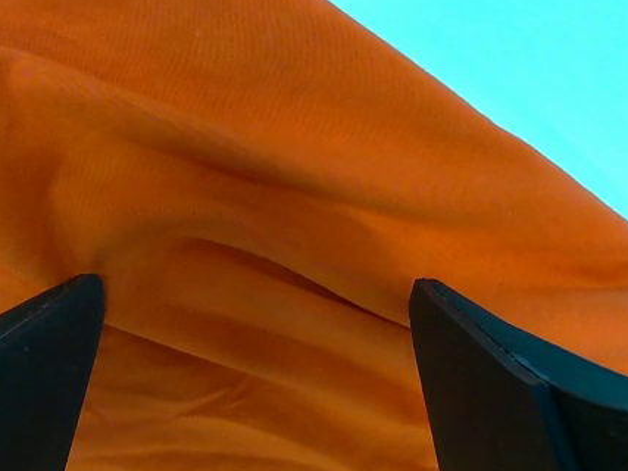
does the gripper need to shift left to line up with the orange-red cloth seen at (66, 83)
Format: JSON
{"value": true}

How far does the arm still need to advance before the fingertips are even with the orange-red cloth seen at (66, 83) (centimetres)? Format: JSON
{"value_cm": 3.7}

